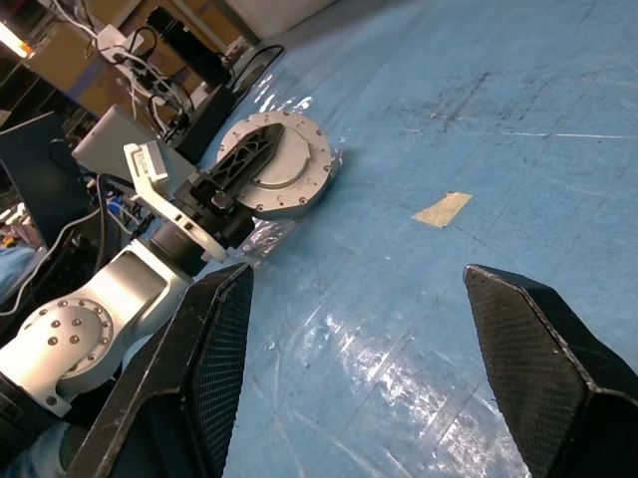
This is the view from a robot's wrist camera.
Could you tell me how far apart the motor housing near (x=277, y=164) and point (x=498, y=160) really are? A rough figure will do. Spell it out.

One hundred sixty-four millimetres.

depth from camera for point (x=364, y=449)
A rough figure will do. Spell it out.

One hundred seventy-three millimetres.

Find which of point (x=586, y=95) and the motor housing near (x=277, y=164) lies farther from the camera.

The motor housing near (x=277, y=164).

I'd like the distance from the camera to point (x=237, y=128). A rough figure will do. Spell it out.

Three hundred thirty-eight millimetres.

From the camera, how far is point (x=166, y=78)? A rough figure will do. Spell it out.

One thousand one hundred seven millimetres.

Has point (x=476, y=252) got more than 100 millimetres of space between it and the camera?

Yes.

